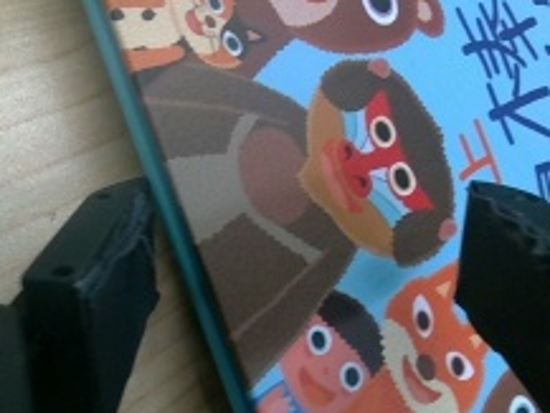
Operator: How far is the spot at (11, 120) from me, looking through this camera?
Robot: 9.9 centimetres
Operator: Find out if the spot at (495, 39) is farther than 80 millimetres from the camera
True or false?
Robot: True
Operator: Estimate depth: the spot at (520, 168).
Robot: 14.1 centimetres
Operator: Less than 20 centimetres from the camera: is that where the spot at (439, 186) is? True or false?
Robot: True
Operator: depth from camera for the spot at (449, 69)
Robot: 13.1 centimetres
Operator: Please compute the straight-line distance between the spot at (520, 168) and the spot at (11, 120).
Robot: 11.8 centimetres
